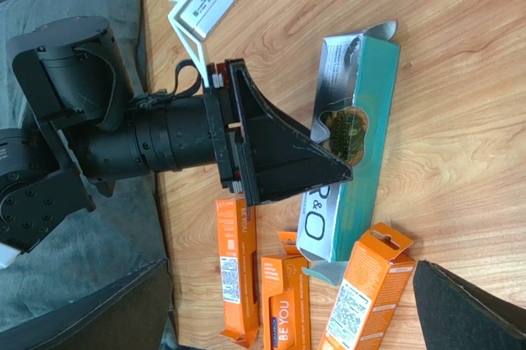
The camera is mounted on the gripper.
Would someone who claims the teal box located at [359, 64] lies right of the image centre be mistaken? No.
Imagine arms parked at each side of the frame. Which arm, left or right, would need to stretch more to reach the teal box located at [359, 64]? Left.
